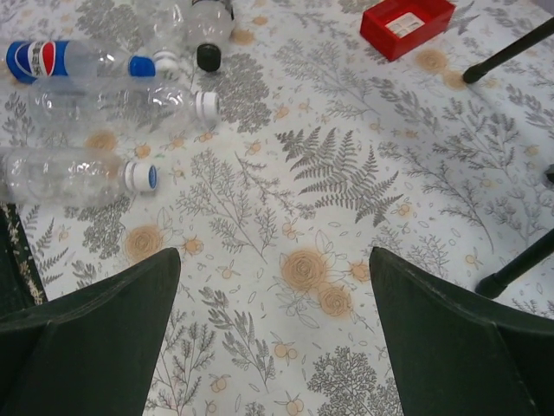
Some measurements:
If the dark cap at <209, 54> were knocked directly away from the bottle at <67, 177>, would it slide toward the right or left edge of the picture?
Answer: right
Would a line sliding down from the top of the photo reach the dark cap at <209, 54> before the white screw cap at <141, 175>?
Answer: yes
If arms enter from the left and right edges of the photo and the nearer arm always does the grasp, should the right arm take the bottle at <67, 177>?
Answer: no
